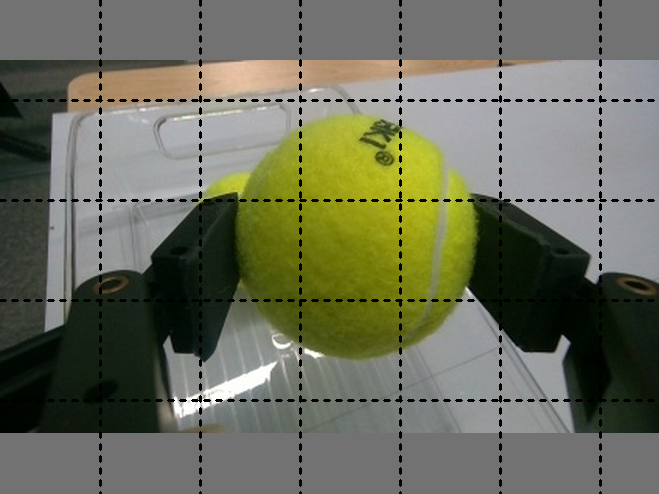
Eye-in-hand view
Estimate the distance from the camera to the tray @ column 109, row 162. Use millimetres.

around 219 millimeters

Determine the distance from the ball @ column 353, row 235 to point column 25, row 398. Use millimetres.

around 69 millimeters

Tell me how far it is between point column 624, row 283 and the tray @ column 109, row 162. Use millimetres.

around 262 millimeters

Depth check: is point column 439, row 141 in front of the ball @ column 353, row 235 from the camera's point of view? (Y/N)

N

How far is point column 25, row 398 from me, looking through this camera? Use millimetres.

around 63 millimeters

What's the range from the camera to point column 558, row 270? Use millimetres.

around 75 millimeters

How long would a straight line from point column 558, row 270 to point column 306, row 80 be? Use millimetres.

around 394 millimeters

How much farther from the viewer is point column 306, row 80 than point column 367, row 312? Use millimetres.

around 337 millimeters

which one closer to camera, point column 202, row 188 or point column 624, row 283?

point column 624, row 283

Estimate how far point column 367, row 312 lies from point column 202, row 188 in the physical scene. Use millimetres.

around 225 millimeters

